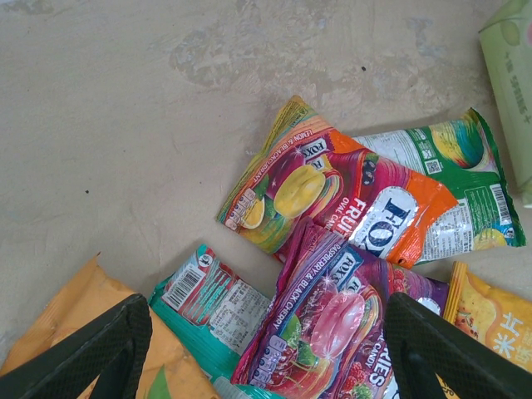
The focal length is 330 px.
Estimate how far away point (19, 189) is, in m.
0.311
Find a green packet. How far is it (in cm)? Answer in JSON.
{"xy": [455, 151], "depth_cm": 28.8}
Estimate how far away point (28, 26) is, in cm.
36.3
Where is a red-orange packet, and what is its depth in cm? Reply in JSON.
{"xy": [311, 170], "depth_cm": 27.4}
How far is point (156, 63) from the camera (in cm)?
35.2
